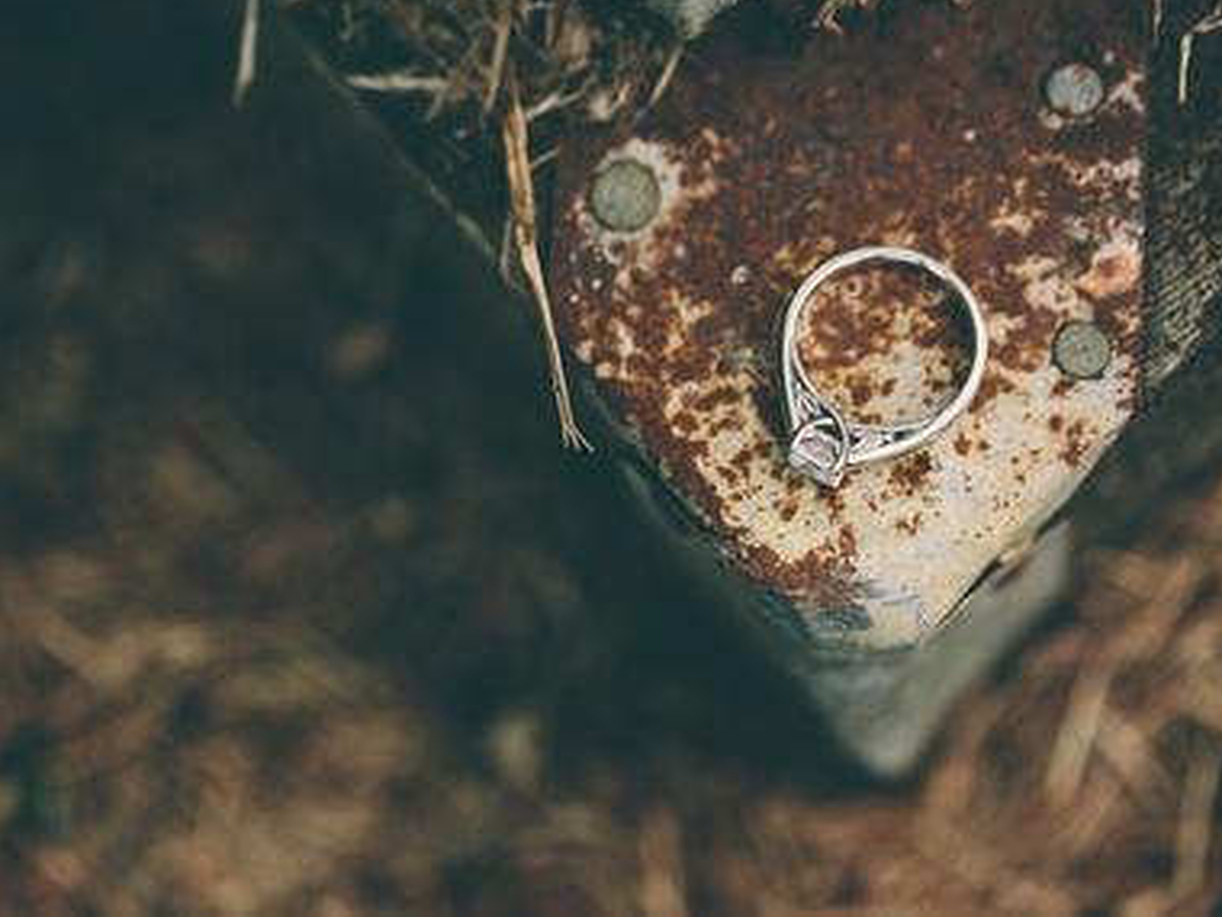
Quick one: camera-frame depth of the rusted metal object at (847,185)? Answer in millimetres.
199 mm
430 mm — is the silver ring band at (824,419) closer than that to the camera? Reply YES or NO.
YES
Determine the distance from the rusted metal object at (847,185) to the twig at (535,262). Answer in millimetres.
29 mm
